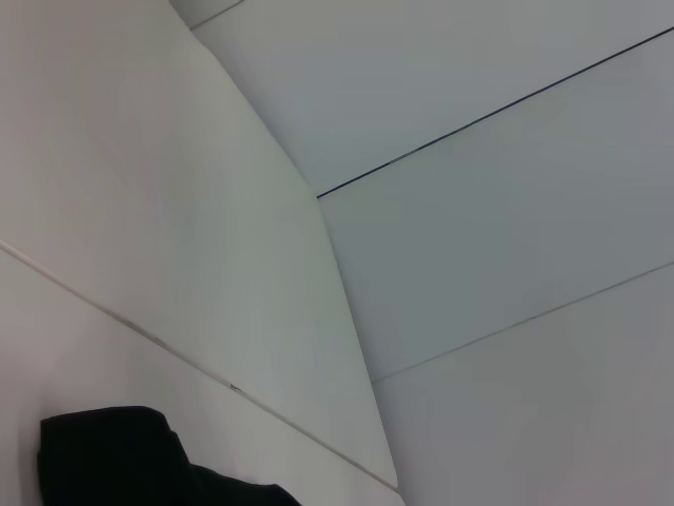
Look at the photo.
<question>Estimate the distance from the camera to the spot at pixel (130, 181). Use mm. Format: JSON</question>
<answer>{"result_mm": 528}</answer>
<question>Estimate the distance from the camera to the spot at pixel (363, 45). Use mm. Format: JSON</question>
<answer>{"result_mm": 1015}</answer>
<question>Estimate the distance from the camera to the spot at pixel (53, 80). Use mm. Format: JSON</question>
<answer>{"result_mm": 483}</answer>
